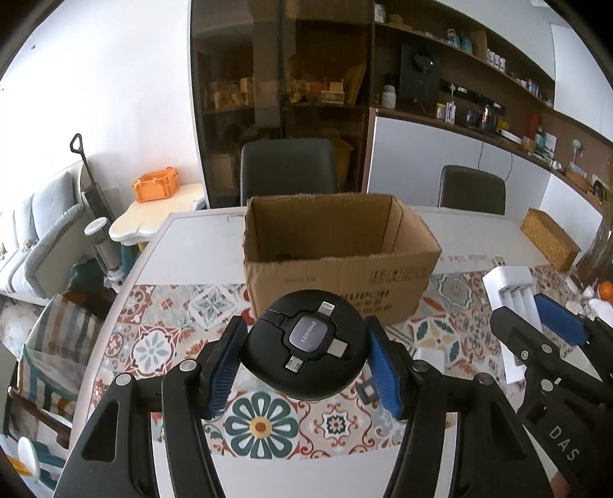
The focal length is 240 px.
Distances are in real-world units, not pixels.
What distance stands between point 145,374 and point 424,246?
1.446 feet

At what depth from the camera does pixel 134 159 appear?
1278mm

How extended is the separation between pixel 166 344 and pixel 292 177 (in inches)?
29.53

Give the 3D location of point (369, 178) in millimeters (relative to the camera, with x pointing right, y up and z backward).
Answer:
(300, 342, -1072)

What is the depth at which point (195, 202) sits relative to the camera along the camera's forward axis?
3.992 ft

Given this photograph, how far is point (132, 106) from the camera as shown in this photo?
3.454 ft

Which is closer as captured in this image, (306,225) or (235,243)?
(306,225)

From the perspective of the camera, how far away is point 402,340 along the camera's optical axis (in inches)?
12.47

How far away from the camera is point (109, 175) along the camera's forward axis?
1305 mm

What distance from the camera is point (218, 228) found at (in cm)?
55.6

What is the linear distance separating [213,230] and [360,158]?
2.916ft

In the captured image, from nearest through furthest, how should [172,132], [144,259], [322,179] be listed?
[144,259] < [322,179] < [172,132]

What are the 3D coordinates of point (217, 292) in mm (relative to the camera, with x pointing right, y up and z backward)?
(-158, -75, -392)

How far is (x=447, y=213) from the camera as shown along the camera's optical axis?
2.137 feet

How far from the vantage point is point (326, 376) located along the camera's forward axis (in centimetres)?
8.3

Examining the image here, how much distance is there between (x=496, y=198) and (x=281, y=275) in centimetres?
92.0

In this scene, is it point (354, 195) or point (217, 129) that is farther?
point (217, 129)

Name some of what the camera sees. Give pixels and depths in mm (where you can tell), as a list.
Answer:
- patterned counter (172, 330): 322 mm
- round black cable reel (304, 347)
- open cardboard box (337, 264): 237 mm
